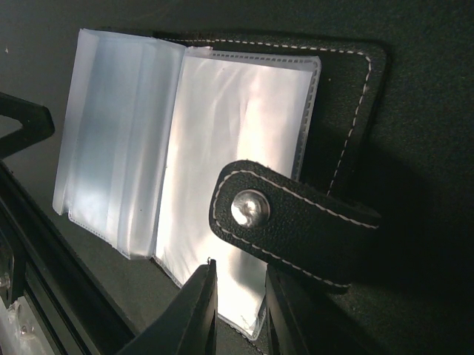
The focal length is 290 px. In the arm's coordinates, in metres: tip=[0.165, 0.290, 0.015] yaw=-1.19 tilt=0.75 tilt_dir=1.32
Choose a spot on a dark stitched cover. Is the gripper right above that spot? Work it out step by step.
Dark stitched cover: at (348, 96)
Spot straight below the gripper: (254, 273)
Gap right in the image ≈ 0.031 m
Gap up in the image ≈ 0.056 m
Image right, in the arm's axes = (cos(yaw), sin(yaw)) = (cos(-1.19), sin(-1.19)) = (0.372, -0.928)
Image up, in the arm's axes = (-sin(yaw), cos(yaw)) = (0.928, 0.372)
Move = gap right × image right + gap up × image up = 0.031 × (0.372, -0.928) + 0.056 × (0.928, 0.372) = (0.064, -0.008) m
New position = tip + move = (0.165, 0.290) + (0.064, -0.008) = (0.229, 0.282) m
Distance to move = √(0.064² + (-0.008)²) = 0.064 m
Lined up (within 0.02 m)? 0.064 ≥ 0.02, so no
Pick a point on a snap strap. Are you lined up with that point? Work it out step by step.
Snap strap: at (289, 222)
Spot straight below the gripper: (254, 273)
Gap right in the image ≈ 0.025 m
Gap up in the image ≈ 0.024 m
Image right, in the arm's axes = (cos(yaw), sin(yaw)) = (cos(-1.19), sin(-1.19)) = (0.372, -0.928)
Image up, in the arm's axes = (-sin(yaw), cos(yaw)) = (0.928, 0.372)
Move = gap right × image right + gap up × image up = 0.025 × (0.372, -0.928) + 0.024 × (0.928, 0.372) = (0.032, -0.014) m
New position = tip + move = (0.165, 0.290) + (0.032, -0.014) = (0.197, 0.276) m
Distance to move = √(0.032² + (-0.014)²) = 0.035 m
Lined up (within 0.02 m)? 0.035 ≥ 0.02, so no
